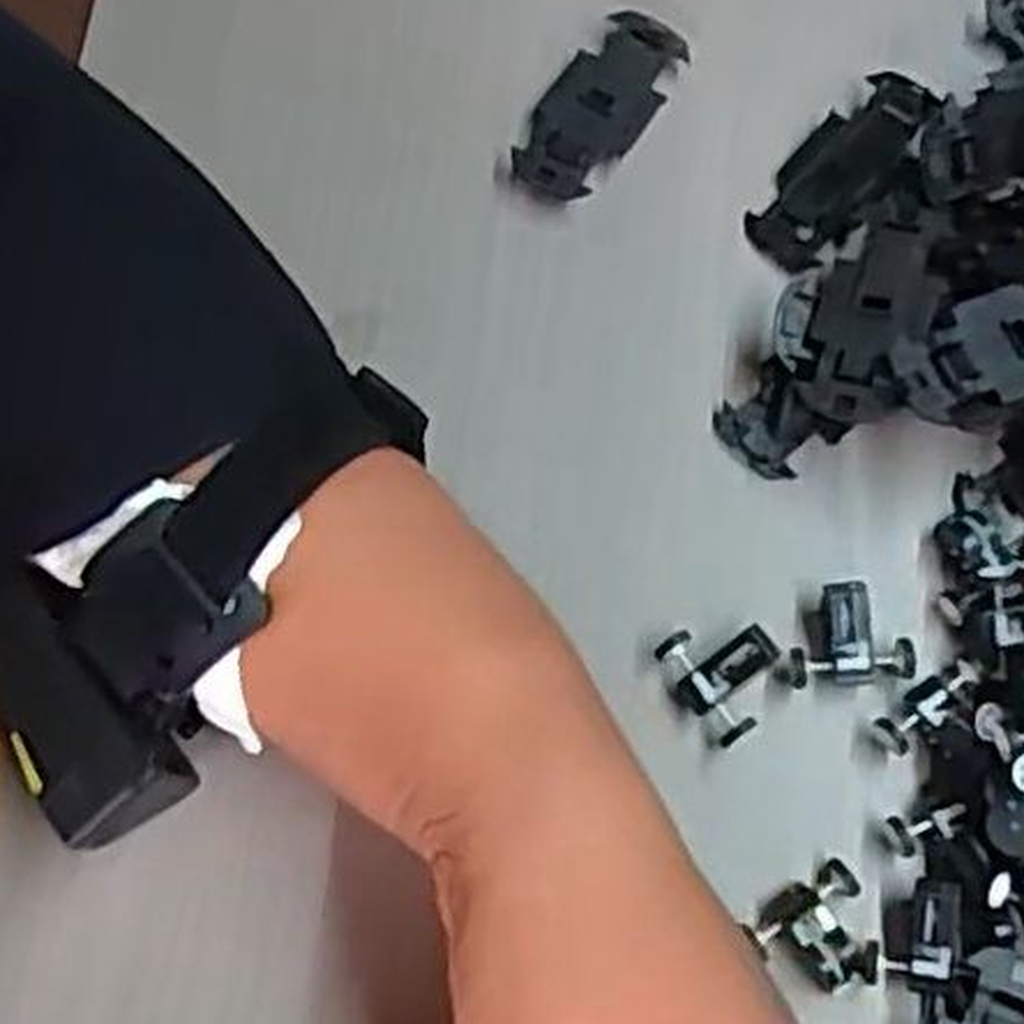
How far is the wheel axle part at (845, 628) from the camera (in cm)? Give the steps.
Edges: (789, 653), (916, 654)
Real span ≈ 3.3 cm
Span in the image = √((916 − 789)² + (654 − 653)²) = 127 px
Focal length ≈ 1400 px
Depth = focal length × real span / span in the image = 1400 × 3.3 / 127 = 36.4 cm
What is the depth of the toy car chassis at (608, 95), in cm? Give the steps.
Edges: (664, 22), (529, 197)
Real span ≈ 6.4 cm
Span in the image = √((664 − 529)² + (197 − 22)²) = 221 px
Depth = focal length × real span / span in the image = 1400 × 6.4 / 221 = 40.5 cm
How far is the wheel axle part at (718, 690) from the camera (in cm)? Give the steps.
Edges: (651, 654), (784, 654)
Real span ≈ 3.4 cm
Span in the image = 784 − 651 = 133 px
Depth = focal length × real span / span in the image = 1400 × 3.4 / 133 = 35.8 cm
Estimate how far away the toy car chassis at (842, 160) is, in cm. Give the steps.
Edges: (913, 80), (768, 261)
Real span ≈ 6.7 cm
Span in the image = √((913 − 768)² + (261 − 80)²) = 232 px
Depth = focal length × real span / span in the image = 1400 × 6.7 / 232 = 40.4 cm
